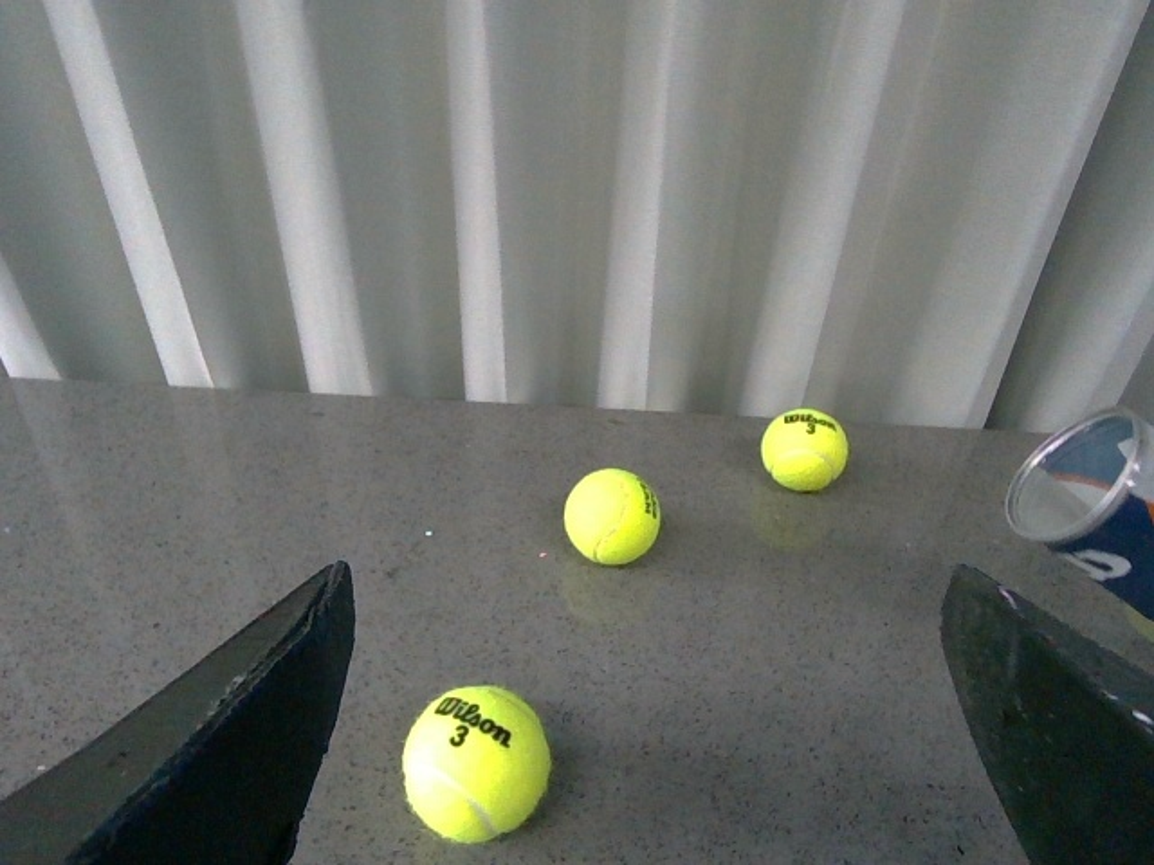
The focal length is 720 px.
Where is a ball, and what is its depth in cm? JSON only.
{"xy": [475, 761], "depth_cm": 30.7}
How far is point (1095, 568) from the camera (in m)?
0.28
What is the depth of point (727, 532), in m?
0.55
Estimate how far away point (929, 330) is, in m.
0.67
